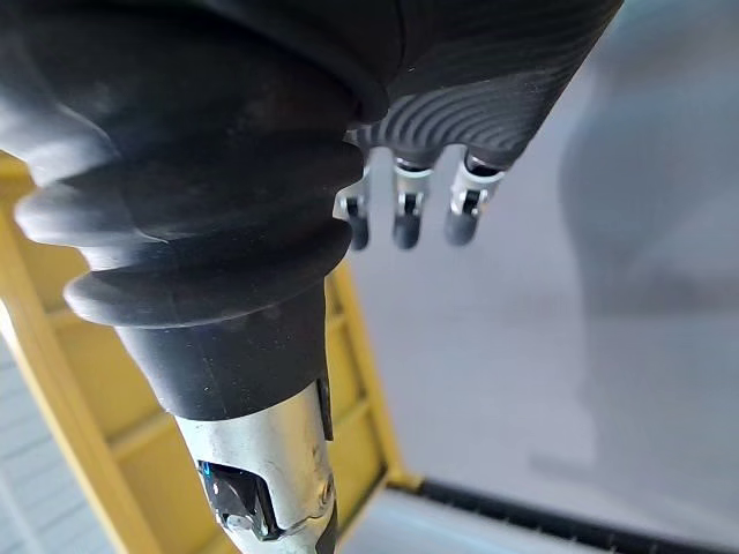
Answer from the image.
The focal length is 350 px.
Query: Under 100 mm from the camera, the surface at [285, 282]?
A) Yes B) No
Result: A
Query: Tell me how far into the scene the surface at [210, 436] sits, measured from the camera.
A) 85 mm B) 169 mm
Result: A
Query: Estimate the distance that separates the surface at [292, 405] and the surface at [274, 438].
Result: 10 mm
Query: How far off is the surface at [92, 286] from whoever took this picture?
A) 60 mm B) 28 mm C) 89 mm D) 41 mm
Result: A
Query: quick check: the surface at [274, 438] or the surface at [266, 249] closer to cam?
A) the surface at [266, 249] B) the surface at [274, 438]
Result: A
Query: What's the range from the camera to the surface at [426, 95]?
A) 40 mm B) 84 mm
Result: B
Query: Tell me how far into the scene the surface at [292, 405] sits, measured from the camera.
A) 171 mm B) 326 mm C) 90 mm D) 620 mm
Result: C
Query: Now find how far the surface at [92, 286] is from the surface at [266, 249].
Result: 30 mm
